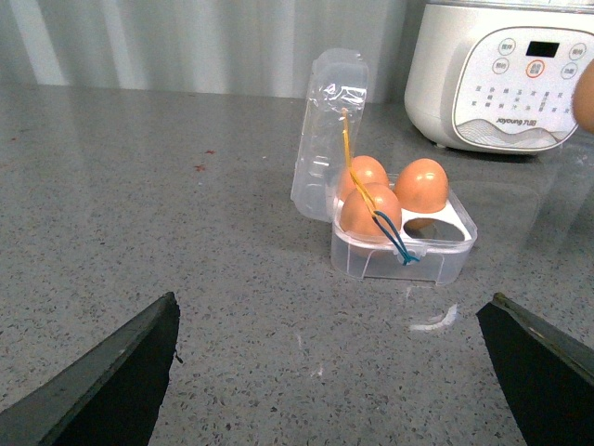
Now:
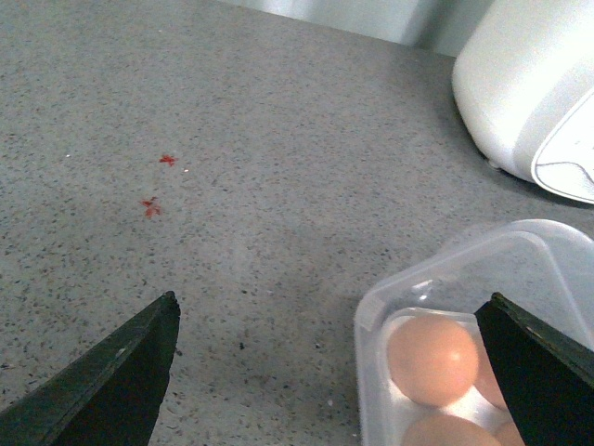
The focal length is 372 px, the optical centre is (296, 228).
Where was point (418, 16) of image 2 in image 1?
[380, 81]
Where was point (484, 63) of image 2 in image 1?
[413, 83]
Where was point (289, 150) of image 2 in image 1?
[287, 147]
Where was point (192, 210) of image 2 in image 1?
[225, 169]
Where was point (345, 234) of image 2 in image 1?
hidden
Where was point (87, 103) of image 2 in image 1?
[164, 137]
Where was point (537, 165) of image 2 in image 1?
[457, 126]
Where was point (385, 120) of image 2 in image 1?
[357, 133]
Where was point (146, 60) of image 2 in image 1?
[198, 121]
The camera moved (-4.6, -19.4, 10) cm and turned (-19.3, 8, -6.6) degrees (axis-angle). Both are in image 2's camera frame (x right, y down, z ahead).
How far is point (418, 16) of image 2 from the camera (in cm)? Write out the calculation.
In image 1: (380, 81)
Lens distortion: small
Corrected for the turn = (380, 81) rotated by (19.3, -8, 6.6) degrees = (366, -75)
Disparity in y = -75 - 16 = -91 px
Pixels from centre = -75 - 228 = -303 px
Depth = (focal length * move down - pixels from centre * move ahead) / disparity = (372 * (-19.4) - (-303) * 10) / (-91) = (-7216.8 - (-3030)) / (-91) = -4186.8 / (-91) = 46.0 cm
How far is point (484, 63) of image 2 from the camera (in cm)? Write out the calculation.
In image 1: (413, 83)
Lens distortion: small
Corrected for the turn = (413, 83) rotated by (19.3, -8, 6.6) degrees = (402, -64)
Disparity in y = -64 - 63 = -127 px
Pixels from centre = -64 - 228 = -292 px
Depth = (focal length * move down - pixels from centre * move ahead) / disparity = (372 * (-19.4) - (-292) * 10) / (-127) = (-7216.8 - (-2920)) / (-127) = -4296.8 / (-127) = 33.8 cm
